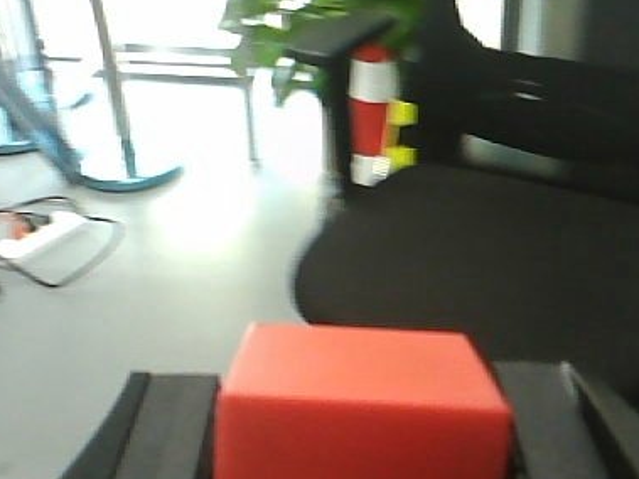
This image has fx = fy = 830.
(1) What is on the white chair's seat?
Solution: The chair is black, and its seat looks empty.
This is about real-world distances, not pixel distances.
(2) The point at (422,169) and the point at (285,385): distance? A rough figure will do. Say it as you would aloud.
Solution: forty-eight inches
(3) If you measured straight from the office chair seen at (523,262) to the point at (498,194) with a ruler, what would you get? A rough figure will do. Say it as you would aloud.
Solution: seven inches
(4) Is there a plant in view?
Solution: Yes, there is a green leafy plant near the top.
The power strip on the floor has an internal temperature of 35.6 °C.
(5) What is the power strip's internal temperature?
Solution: 35.6 °C
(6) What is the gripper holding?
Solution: A red block
